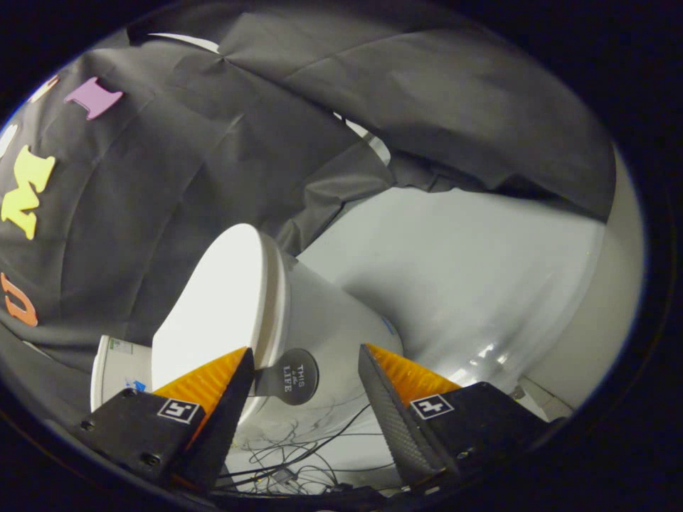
Q: Order the pale floor at (457,278) and the black cloth wall at (166,184) by distance to the camera: which is closest?
A: the pale floor
Q: Is the spot at (262,149) more distant from the camera than 100 cm? Return a boolean.
A: false
Q: camera distance: the spot at (400,135) less than the spot at (327,209)? Return a boolean.
A: true
Q: how much further is the spot at (245,117) than the spot at (376,110) from the cam
Report lengths in cm. A rough figure will do.
A: 17 cm
